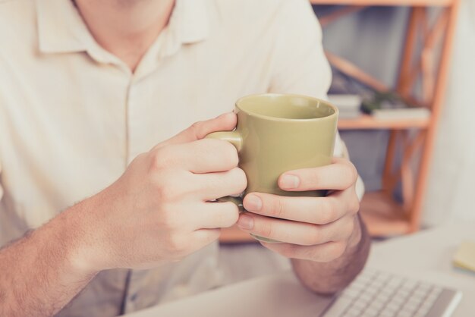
(1) Need depth of the green mug at column 281, row 140 from the camera.
1. 37.1 inches
2. 24.3 inches
3. 56.6 inches
Solution: 2
(2) Is the spot at column 36, row 107 nearer the camera than the spot at column 126, row 193 is?
1. Yes
2. No
Solution: 2
(3) What's the straight distance from the spot at column 126, row 193 over to the green mug at column 281, row 140?
1. 10.7 inches
2. 5.3 inches
Solution: 2
